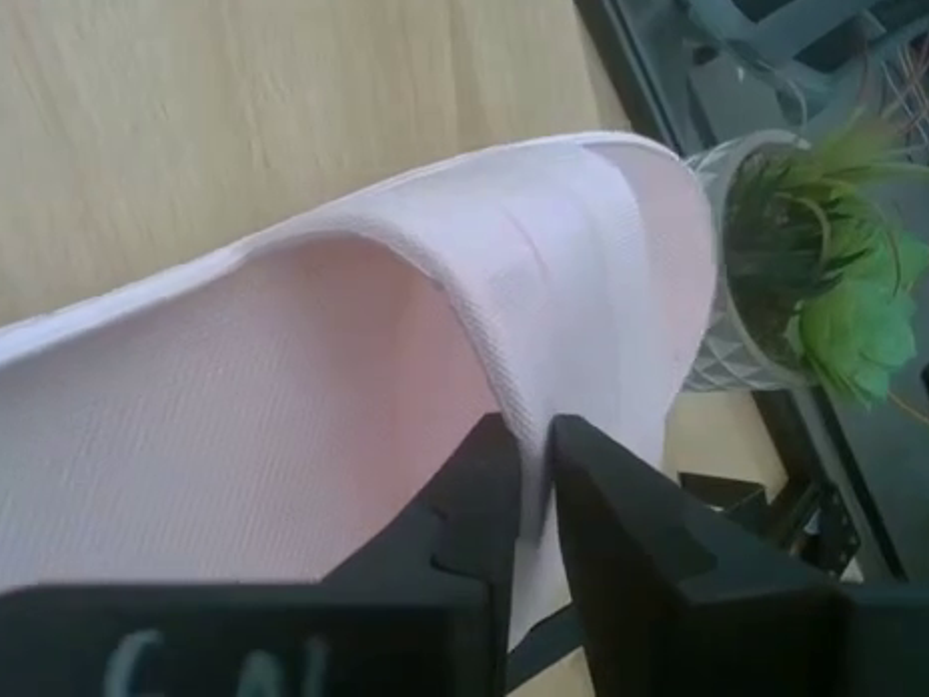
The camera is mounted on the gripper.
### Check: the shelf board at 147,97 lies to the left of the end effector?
yes

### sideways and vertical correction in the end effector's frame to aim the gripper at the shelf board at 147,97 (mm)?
left by 88 millimetres and up by 54 millimetres

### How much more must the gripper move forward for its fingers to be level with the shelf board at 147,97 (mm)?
62 millimetres

